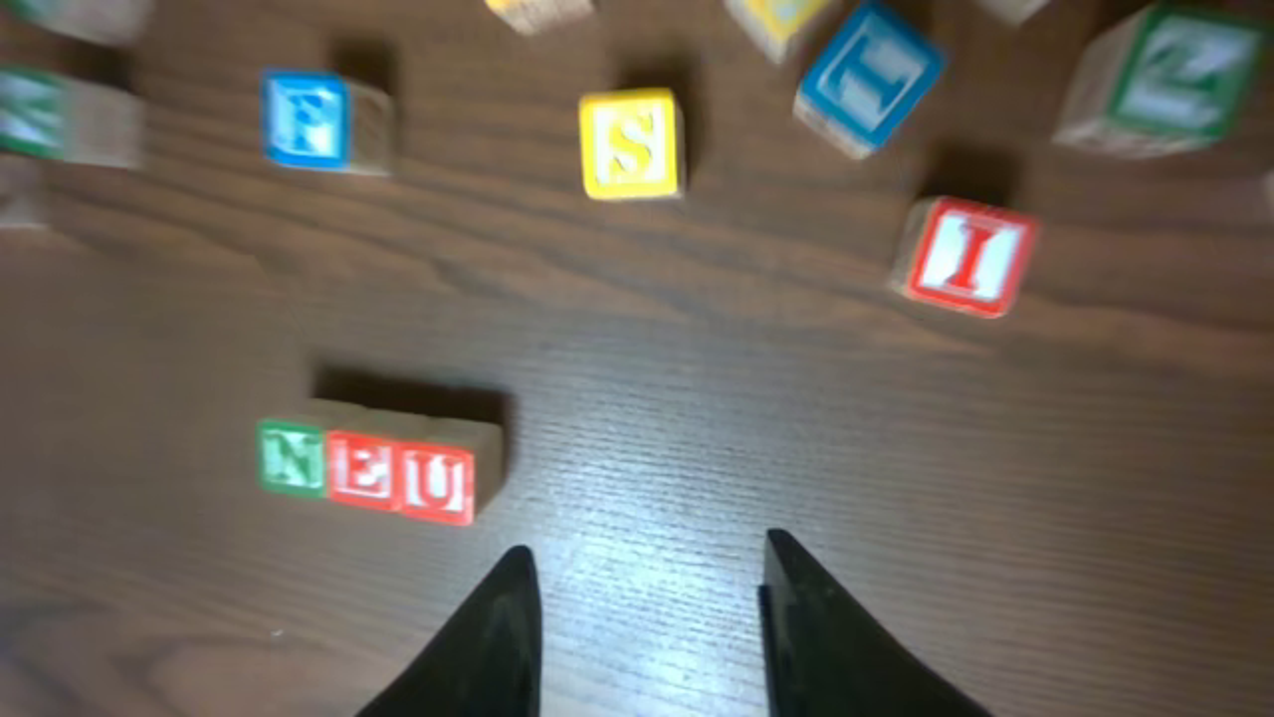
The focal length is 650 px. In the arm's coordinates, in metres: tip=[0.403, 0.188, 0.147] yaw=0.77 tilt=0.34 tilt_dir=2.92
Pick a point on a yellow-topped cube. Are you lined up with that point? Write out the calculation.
Yellow-topped cube: at (630, 120)
Going straight down, the gripper lands at: (710, 389)
Gap right in the picture ≈ -0.024 m
Gap up in the picture ≈ 0.092 m
Picture right, in the arm's axes = (cos(yaw), sin(yaw)) = (cos(0.77), sin(0.77)) = (0.718, 0.696)
Picture up, in the arm's axes = (-sin(yaw), cos(yaw)) = (-0.696, 0.718)
Move = gap right × picture right + gap up × picture up = -0.024 × (0.718, 0.696) + 0.092 × (-0.696, 0.718) = (-0.081, 0.049) m
New position = tip + move = (0.403, 0.188) + (-0.081, 0.049) = (0.322, 0.237) m
Length of the move = √((-0.081)² + 0.049²) = 0.095 m
Lined up (within 0.02 m)? 0.095 ≥ 0.02, so no
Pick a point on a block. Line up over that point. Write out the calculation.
Block: at (878, 68)
Going straight down, the gripper lands at: (710, 389)
Gap right in the picture ≈ 0.049 m
Gap up in the picture ≈ 0.103 m
Picture right, in the arm's axes = (cos(yaw), sin(yaw)) = (cos(0.77), sin(0.77)) = (0.718, 0.696)
Picture up, in the arm's axes = (-sin(yaw), cos(yaw)) = (-0.696, 0.718)
Move = gap right × picture right + gap up × picture up = 0.049 × (0.718, 0.696) + 0.103 × (-0.696, 0.718) = (-0.037, 0.108) m
New position = tip + move = (0.403, 0.188) + (-0.037, 0.108) = (0.366, 0.296) m
Length of the move = √((-0.037)² + 0.108²) = 0.114 m
Already lined up (within 0.02 m)? 0.114 ≥ 0.02, so no
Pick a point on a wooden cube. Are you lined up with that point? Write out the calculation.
Wooden cube: at (68, 118)
Going straight down, the gripper lands at: (710, 389)
Gap right in the picture ≈ -0.243 m
Gap up in the picture ≈ 0.102 m
Picture right, in the arm's axes = (cos(yaw), sin(yaw)) = (cos(0.77), sin(0.77)) = (0.718, 0.696)
Picture up, in the arm's axes = (-sin(yaw), cos(yaw)) = (-0.696, 0.718)
Move = gap right × picture right + gap up × picture up = -0.243 × (0.718, 0.696) + 0.102 × (-0.696, 0.718) = (-0.245, -0.096) m
New position = tip + move = (0.403, 0.188) + (-0.245, -0.096) = (0.158, 0.092) m
Length of the move = √((-0.245)² + (-0.096)²) = 0.263 m
Lined up (within 0.02 m)? 0.263 ≥ 0.02, so no
